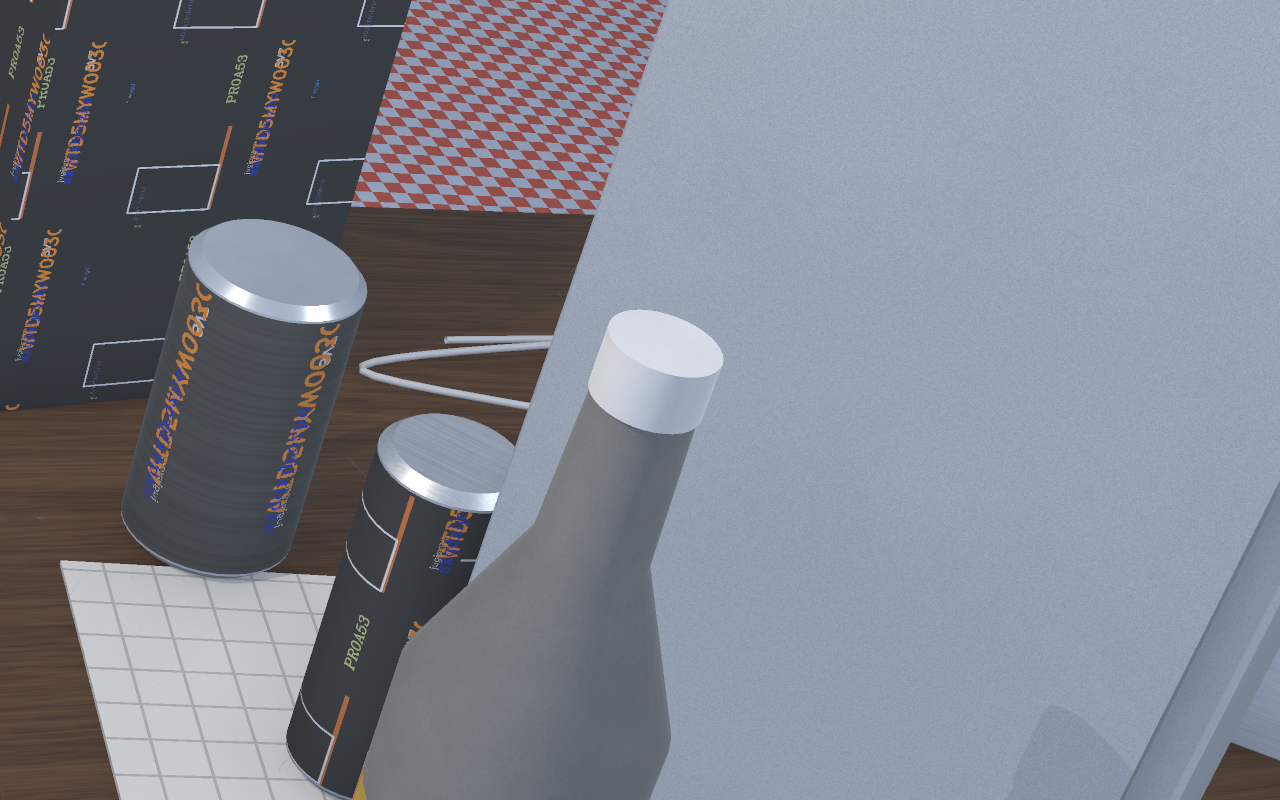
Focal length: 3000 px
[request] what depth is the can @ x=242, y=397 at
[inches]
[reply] 42.2
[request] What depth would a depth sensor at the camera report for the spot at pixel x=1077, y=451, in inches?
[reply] 32.7
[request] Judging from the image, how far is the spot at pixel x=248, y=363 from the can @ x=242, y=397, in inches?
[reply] 0.6
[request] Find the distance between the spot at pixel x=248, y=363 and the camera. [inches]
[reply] 41.9
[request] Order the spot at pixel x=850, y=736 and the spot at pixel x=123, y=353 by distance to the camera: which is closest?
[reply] spot at pixel x=850, y=736
